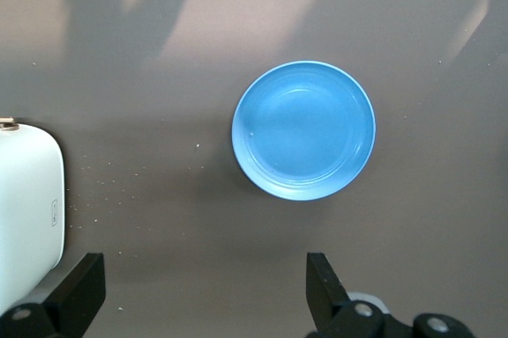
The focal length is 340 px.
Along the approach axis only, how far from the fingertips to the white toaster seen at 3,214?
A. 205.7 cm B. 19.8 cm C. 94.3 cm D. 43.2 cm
B.

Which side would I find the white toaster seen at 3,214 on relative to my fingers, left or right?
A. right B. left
B.

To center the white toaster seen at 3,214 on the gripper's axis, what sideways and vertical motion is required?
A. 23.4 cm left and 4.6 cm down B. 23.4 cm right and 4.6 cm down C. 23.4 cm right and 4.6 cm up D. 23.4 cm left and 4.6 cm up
A.

